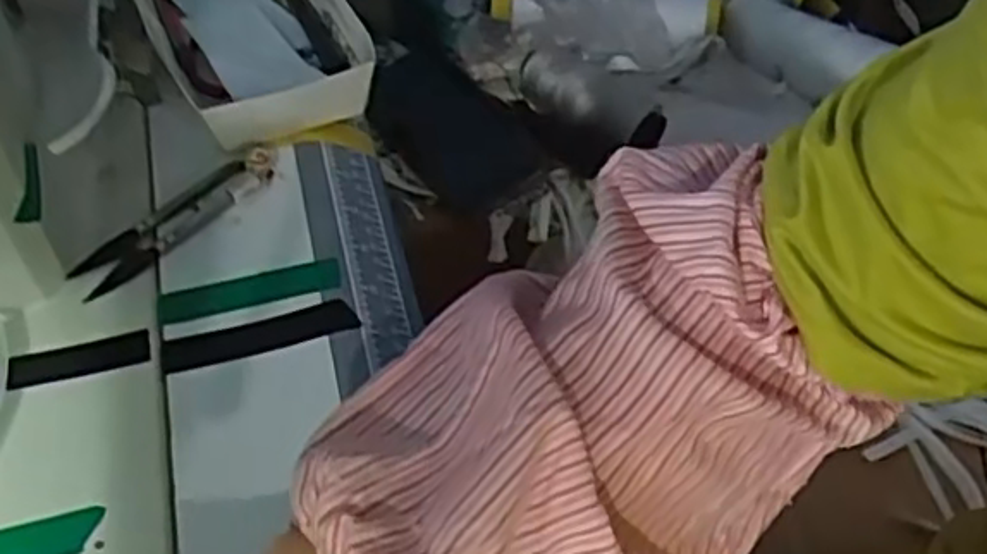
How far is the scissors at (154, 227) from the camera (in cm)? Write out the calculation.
Edges: (72, 278), (271, 146)
Real size parallel to the image plane ≈ 11.0 cm
Size in pixels = √((271 - 72)² + (278 - 146)²) = 239 px
Focal length ≈ 1000 px
Depth = focal length · real size / size in pixels = 1000 · 11.0 / 239 = 46.0 cm
